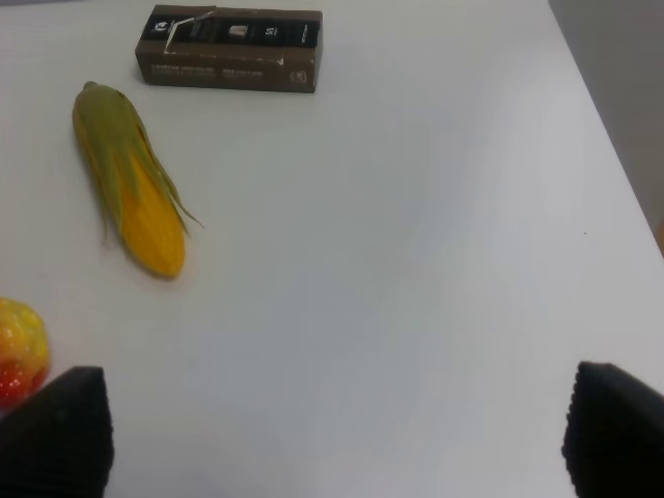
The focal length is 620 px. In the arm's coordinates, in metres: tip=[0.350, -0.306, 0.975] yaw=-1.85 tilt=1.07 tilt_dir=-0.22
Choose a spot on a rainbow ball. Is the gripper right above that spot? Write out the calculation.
Rainbow ball: pixel (21, 348)
Where the gripper would land: below the image
Error right in the image ≈ -0.183 m
Error up in the image ≈ 0.117 m
Image right, in the arm's axes = (cos(yaw), sin(yaw)) = (cos(-1.85), sin(-1.85)) = (-0.276, -0.961)
Image up, in the arm's axes = (-sin(yaw), cos(yaw)) = (0.961, -0.276)
Move = error right × image right + error up × image up = -0.183 × (-0.276, -0.961) + 0.117 × (0.961, -0.276) = (0.163, 0.144) m
New position = tip + move = (0.350, -0.306) + (0.163, 0.144) = (0.513, -0.162) m
Length of the move = √(0.163² + 0.144²) = 0.217 m
Lined up (within 0.02 m)? 0.217 ≥ 0.02, so no
